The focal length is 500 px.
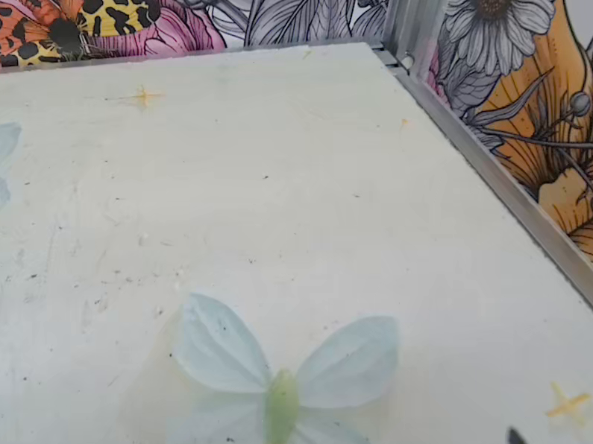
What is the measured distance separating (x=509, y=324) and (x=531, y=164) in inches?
7.03

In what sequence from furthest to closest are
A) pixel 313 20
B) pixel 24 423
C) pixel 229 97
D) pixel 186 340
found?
pixel 313 20 → pixel 229 97 → pixel 186 340 → pixel 24 423

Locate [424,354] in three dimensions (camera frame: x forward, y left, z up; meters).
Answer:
(0.237, -0.056, -0.056)

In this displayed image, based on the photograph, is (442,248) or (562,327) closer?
(562,327)

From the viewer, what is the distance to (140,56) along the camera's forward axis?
0.422 m

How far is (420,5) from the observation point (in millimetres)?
463

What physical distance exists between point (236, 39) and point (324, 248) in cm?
25.8

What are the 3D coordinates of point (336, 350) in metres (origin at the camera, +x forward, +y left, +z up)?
(0.233, -0.016, -0.054)

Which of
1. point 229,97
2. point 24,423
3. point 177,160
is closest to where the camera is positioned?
point 24,423

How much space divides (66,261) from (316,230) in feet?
0.439

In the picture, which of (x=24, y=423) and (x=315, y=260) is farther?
(x=315, y=260)

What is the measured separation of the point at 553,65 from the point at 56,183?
13.27 inches

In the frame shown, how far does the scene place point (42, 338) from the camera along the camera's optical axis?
21.8 centimetres

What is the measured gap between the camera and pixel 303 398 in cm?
21.5

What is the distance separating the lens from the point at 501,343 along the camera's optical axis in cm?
24.7

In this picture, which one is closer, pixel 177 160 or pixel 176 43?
pixel 177 160

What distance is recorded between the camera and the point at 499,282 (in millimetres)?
272

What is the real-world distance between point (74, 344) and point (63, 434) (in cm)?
3.8

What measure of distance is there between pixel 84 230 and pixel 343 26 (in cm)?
32.4

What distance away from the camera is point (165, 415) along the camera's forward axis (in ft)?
0.665

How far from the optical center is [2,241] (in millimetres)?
251

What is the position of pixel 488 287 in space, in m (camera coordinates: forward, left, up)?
(0.269, -0.096, -0.031)

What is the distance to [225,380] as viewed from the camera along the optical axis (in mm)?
216
